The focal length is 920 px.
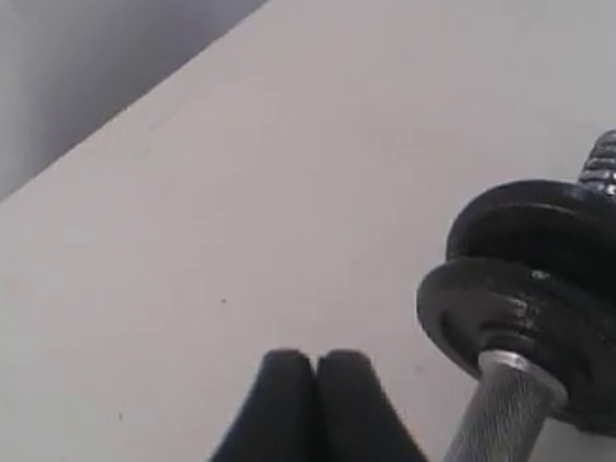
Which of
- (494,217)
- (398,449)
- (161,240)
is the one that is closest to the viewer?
(398,449)

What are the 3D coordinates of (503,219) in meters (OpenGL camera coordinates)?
(0.071, 0.004, -0.338)

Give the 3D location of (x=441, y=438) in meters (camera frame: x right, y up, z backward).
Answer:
(0.053, -0.081, -0.373)

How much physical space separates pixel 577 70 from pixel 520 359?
22.5 cm

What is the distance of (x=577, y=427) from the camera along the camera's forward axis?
0.35 metres

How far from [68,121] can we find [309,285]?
0.743 ft

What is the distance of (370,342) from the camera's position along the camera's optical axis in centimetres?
41.2

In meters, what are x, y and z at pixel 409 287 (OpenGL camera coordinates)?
(0.046, -0.026, -0.426)

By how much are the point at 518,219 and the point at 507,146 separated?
0.14m

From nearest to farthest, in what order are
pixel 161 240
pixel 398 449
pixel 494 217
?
pixel 398 449 → pixel 494 217 → pixel 161 240

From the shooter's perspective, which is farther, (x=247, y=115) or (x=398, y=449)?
(x=247, y=115)

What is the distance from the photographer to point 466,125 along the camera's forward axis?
48.5cm

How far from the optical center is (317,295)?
1.432 feet

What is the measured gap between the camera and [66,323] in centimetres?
46.8

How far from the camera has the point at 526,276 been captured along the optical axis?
1.011 feet

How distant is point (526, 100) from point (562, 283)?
0.20m

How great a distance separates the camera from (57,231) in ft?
1.70

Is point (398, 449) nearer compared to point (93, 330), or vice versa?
point (398, 449)

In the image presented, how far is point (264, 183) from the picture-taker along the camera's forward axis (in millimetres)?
497

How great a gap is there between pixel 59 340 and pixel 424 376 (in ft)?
0.61

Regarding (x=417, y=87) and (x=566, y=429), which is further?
(x=417, y=87)

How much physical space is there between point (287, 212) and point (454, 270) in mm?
164

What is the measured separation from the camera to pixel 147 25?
0.58 meters
